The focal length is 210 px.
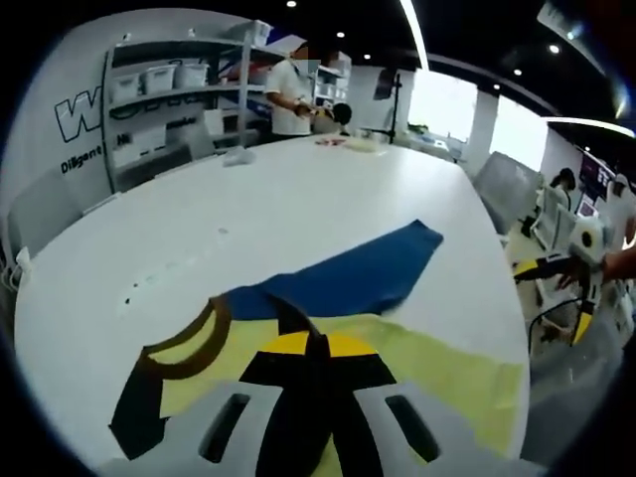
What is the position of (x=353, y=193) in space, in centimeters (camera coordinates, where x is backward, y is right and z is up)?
(-58.1, 8.7, 12.5)

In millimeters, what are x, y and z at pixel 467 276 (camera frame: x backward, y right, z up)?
(-323, 272, -73)

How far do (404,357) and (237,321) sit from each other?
19.9 centimetres

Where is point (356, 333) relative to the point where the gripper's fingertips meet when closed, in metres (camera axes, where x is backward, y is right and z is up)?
(-0.097, 0.041, -0.058)

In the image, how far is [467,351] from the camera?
0.20 metres

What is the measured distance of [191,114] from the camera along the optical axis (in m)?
1.89

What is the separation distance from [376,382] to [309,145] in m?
1.24

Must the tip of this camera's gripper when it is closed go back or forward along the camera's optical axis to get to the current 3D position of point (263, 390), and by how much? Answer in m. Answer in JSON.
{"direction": "back", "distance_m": 0.069}

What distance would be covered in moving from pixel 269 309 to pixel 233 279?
0.261 feet

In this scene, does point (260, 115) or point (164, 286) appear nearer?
point (164, 286)

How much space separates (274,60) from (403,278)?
344.3cm

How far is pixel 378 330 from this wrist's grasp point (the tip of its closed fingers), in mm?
136

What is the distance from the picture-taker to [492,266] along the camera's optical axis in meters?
0.35

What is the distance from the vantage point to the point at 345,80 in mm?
3824

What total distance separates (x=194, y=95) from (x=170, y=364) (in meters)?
2.74

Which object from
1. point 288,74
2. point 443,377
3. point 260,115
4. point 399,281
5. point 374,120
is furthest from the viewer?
point 374,120

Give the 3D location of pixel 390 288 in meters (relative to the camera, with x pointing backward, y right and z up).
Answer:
(-0.288, 0.098, -0.073)

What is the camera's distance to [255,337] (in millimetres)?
208

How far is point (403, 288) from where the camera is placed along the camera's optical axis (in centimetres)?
28.9

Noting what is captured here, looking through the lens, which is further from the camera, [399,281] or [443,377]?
[399,281]

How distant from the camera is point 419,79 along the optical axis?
12.365 feet

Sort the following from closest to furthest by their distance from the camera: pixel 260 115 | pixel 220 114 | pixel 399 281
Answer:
pixel 399 281 < pixel 220 114 < pixel 260 115

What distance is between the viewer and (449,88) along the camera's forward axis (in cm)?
354.2

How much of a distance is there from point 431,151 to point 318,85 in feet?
7.40

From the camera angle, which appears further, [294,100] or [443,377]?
[294,100]

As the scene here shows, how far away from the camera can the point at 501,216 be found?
0.70 m

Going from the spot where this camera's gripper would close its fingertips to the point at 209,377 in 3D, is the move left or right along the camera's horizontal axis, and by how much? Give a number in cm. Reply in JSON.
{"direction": "left", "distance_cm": 11.2}
